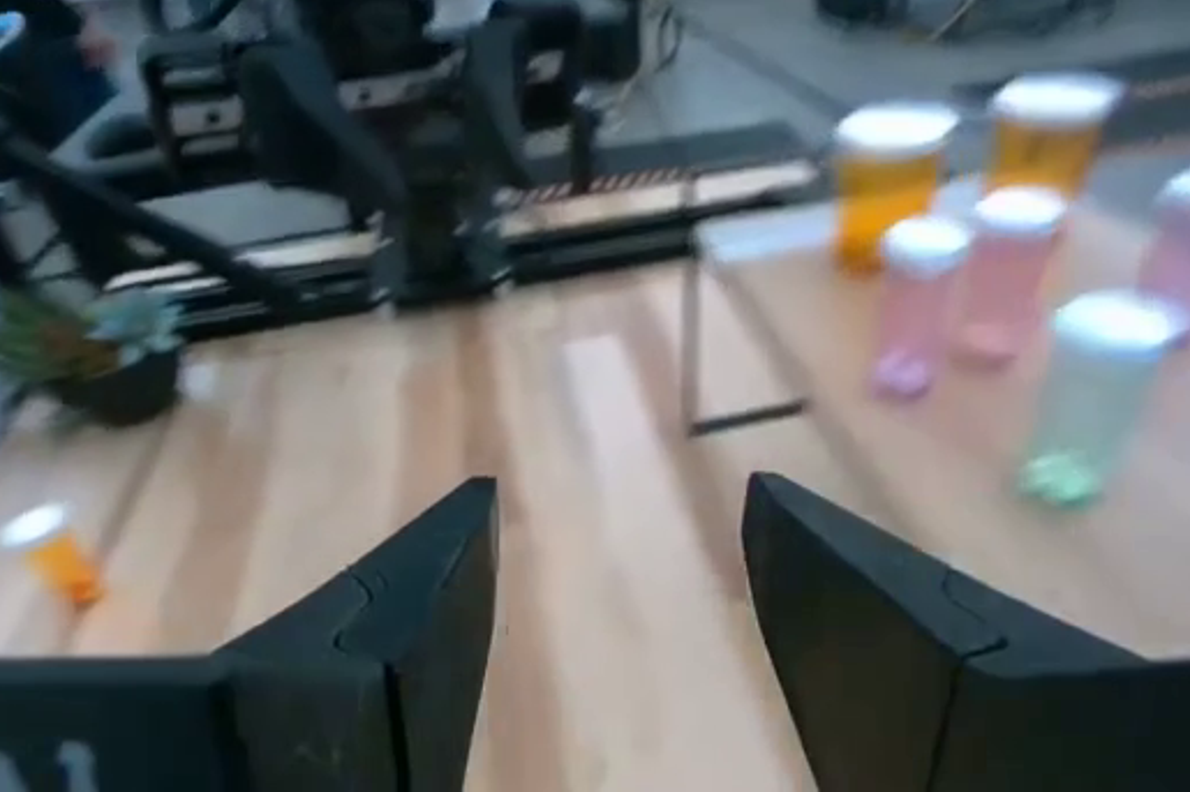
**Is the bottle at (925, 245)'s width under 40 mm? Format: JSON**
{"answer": true}

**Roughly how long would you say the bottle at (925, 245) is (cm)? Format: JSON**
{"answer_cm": 6.5}

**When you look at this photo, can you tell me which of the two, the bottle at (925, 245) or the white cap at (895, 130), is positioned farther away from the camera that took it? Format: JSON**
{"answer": "white cap"}

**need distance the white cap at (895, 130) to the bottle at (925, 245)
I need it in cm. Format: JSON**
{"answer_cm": 10.2}

